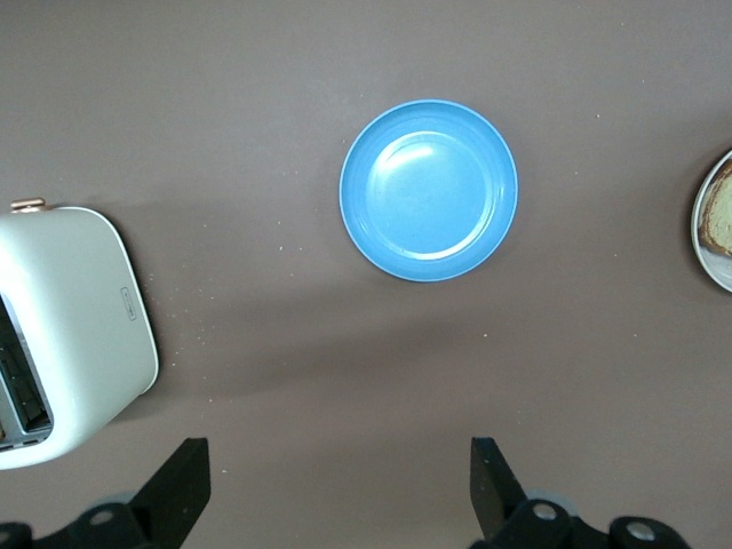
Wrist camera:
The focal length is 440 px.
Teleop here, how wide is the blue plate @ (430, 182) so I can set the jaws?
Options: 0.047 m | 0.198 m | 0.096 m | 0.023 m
0.198 m
